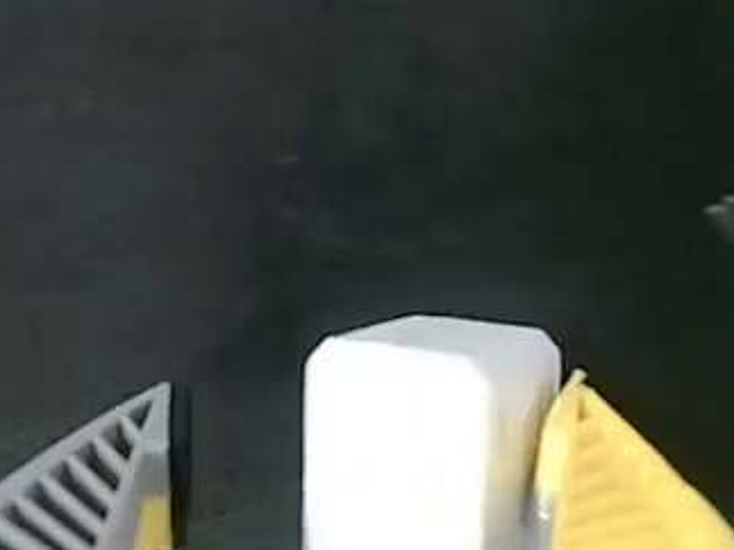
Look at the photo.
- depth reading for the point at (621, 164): 5 inches.
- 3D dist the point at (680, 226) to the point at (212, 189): 2 inches.
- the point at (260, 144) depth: 5 inches.
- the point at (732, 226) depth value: 5 inches.
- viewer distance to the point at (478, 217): 5 inches.
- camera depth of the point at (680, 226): 5 inches.
